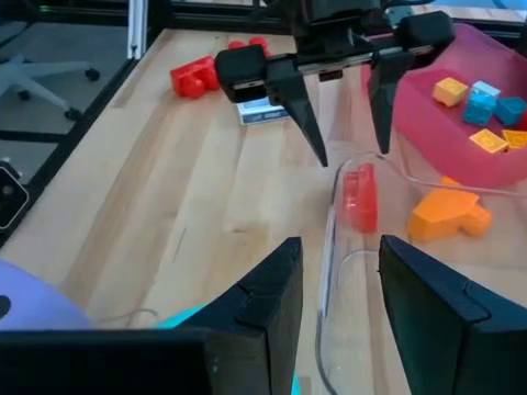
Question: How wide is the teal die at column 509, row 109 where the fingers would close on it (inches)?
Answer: 1.3

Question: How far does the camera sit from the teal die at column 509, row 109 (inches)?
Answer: 17.7

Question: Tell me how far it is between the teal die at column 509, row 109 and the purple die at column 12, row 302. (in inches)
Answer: 20.4

